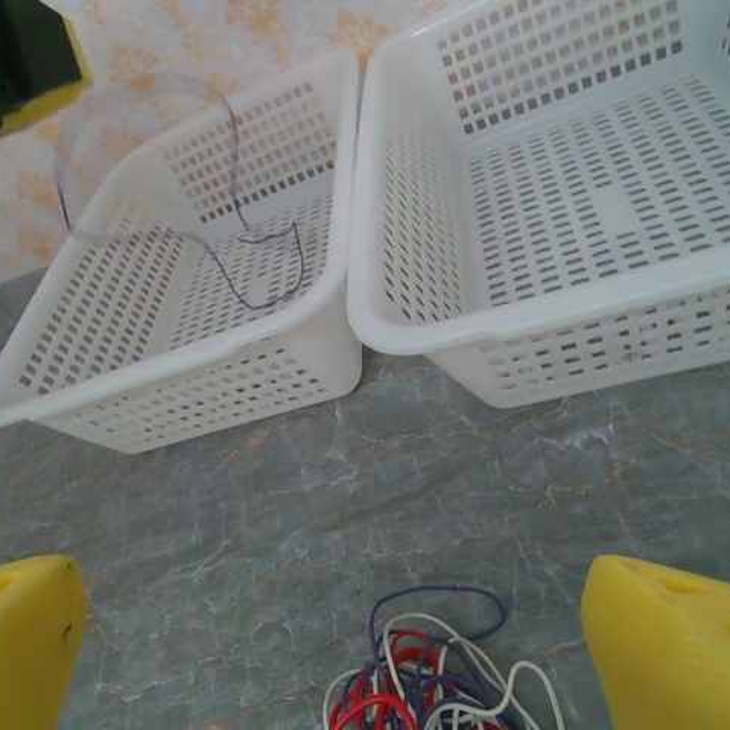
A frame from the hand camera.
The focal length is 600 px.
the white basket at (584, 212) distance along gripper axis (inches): 12.5
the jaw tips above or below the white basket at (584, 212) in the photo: below
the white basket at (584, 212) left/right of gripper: right
